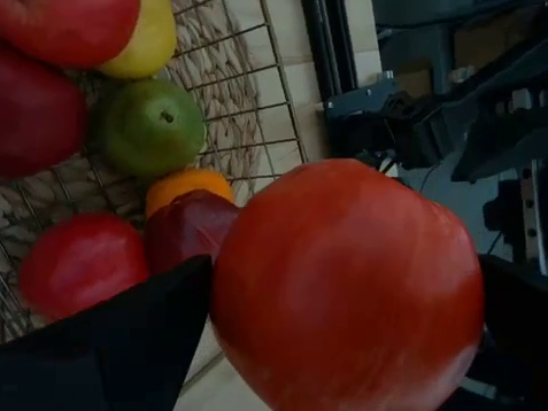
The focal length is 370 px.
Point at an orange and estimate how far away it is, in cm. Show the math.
Location: (192, 179)
Opposite edges: (146, 197), (227, 182)
Size in the image = √((227 - 146)² + (197 - 182)²) = 82 px
Real size ≈ 6.6 cm
Distance = focal length × real size / size in the image = 370 × 6.6 / 82 = 29.8 cm
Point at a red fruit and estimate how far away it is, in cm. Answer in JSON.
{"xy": [348, 279], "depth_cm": 7.9}
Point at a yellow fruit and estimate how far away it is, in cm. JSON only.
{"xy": [144, 56], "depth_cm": 26.3}
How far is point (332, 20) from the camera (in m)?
0.526
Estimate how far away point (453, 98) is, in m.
0.465
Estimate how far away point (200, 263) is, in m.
0.097
